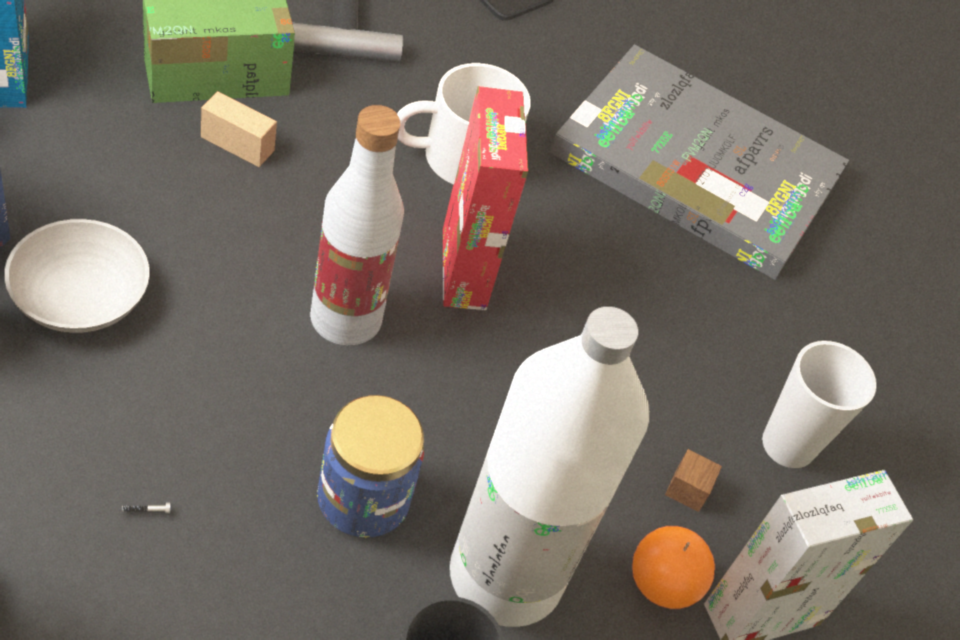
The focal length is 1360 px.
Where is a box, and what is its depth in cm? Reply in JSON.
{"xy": [217, 48], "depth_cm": 121.5}
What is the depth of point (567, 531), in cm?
88.6
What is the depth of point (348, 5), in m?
1.34
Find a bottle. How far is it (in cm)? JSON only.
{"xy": [551, 470], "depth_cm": 82.8}
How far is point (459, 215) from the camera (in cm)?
111.7
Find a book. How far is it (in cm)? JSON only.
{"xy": [700, 159], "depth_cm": 129.6}
